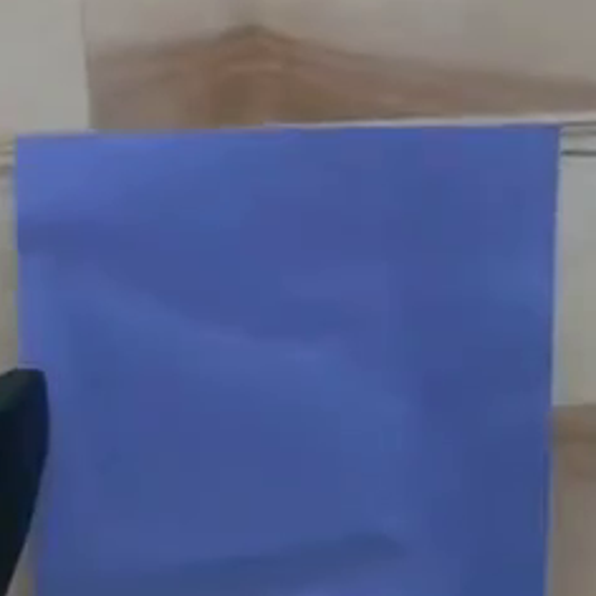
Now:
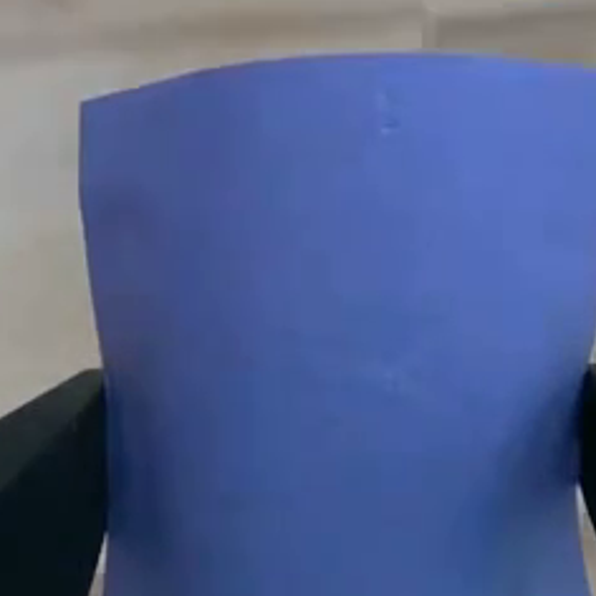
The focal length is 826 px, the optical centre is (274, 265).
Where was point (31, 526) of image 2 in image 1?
on the gripper
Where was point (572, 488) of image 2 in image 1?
on the gripper
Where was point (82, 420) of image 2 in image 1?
on the gripper
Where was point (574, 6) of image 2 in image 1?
out of view
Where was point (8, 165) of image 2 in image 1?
out of view
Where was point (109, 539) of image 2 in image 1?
on the gripper
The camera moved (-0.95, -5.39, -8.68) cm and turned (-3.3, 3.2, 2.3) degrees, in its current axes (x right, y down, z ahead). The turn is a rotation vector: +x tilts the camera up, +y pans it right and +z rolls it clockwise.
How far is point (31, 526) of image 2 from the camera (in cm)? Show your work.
In image 1: it moves with the camera, so can't triangulate
Depth ≈ 7.7 cm
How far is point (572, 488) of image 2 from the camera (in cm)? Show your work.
In image 1: it moves with the camera, so can't triangulate
Depth ≈ 10.5 cm
